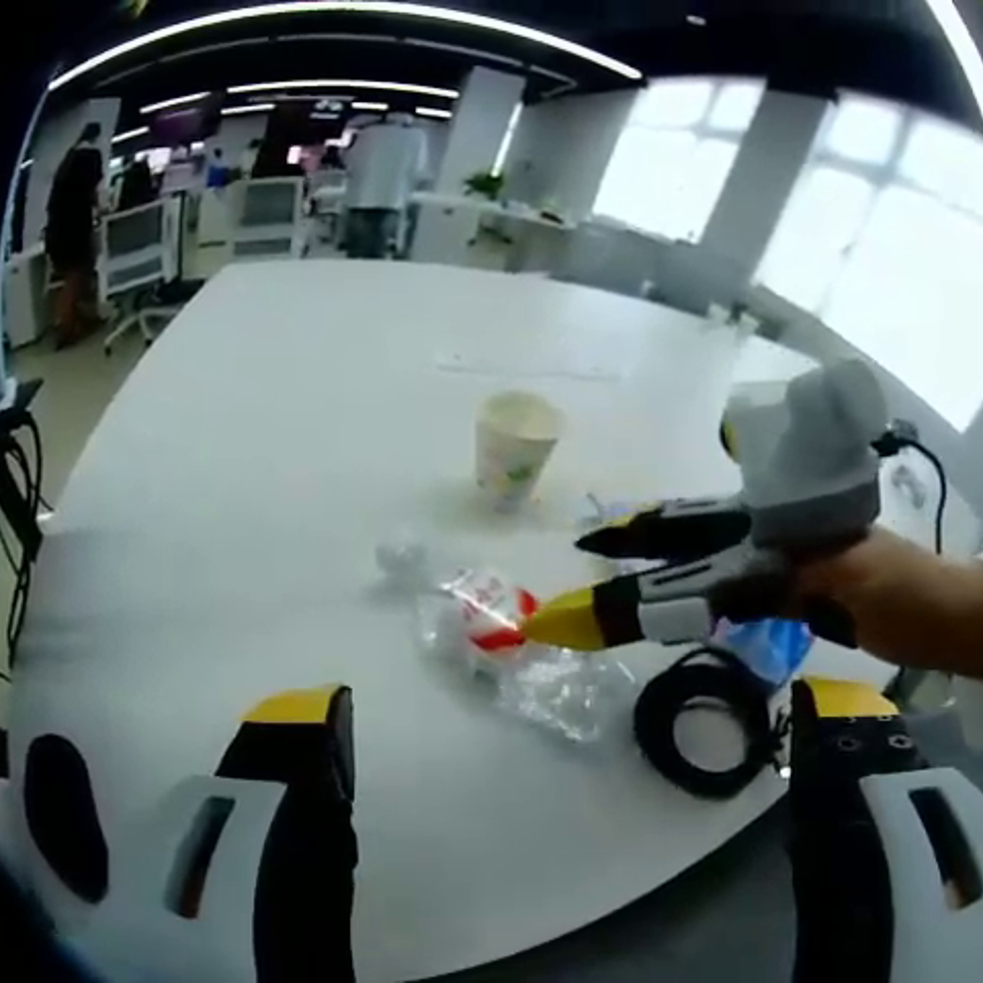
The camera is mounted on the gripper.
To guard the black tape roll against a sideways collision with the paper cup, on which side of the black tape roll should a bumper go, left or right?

left

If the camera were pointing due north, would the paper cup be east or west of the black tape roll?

west

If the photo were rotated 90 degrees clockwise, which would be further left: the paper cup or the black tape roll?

the black tape roll

